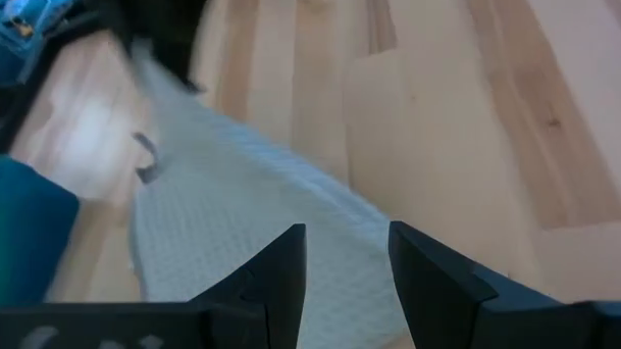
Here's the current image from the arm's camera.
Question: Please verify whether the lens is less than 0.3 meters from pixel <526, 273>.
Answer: Yes

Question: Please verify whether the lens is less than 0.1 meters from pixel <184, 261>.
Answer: No

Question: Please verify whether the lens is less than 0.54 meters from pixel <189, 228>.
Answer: Yes

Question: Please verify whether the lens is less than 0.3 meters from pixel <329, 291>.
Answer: Yes

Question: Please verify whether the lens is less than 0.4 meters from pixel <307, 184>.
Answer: Yes

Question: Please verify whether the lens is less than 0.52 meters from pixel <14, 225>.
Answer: Yes

